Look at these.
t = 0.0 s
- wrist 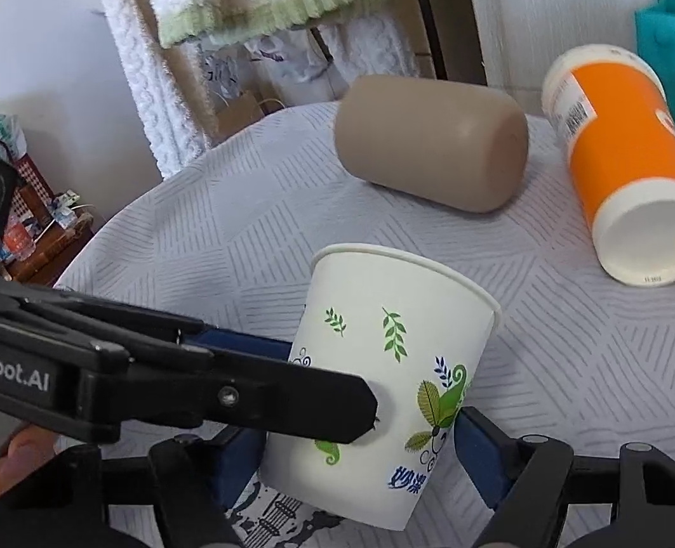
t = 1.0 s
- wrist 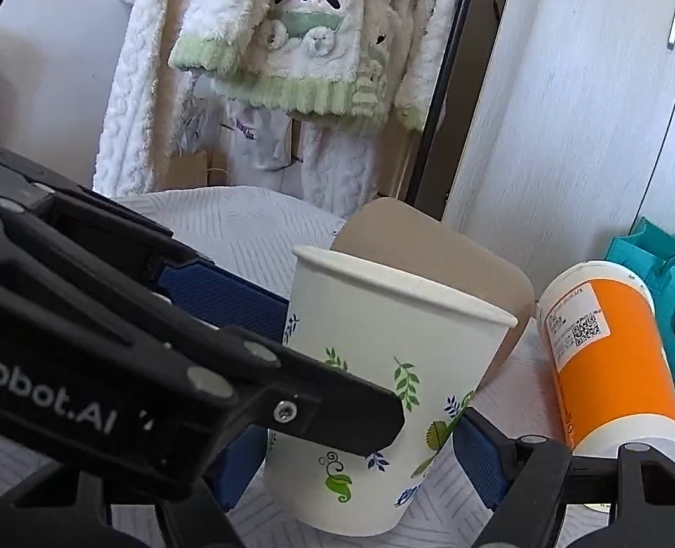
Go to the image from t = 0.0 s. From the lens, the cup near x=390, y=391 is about 0.116 m away.
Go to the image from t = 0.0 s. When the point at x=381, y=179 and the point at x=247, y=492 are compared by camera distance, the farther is the point at x=381, y=179.
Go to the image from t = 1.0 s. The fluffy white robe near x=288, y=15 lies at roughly 0.619 m from the camera.
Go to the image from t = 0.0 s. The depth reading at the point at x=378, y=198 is 0.312 m.
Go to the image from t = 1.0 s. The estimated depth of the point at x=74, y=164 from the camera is 1.252 m.
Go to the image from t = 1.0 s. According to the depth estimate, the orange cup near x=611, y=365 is 0.198 m from the camera.
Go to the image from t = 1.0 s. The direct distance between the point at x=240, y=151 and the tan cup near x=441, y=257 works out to 1.171 m.
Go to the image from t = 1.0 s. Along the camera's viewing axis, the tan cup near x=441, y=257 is 0.241 m out.
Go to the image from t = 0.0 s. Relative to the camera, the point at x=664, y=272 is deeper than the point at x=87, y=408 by 0.109 m.
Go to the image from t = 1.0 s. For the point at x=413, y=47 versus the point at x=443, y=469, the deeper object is the point at x=413, y=47.
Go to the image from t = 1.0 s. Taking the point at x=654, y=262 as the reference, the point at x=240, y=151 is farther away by 0.765 m.
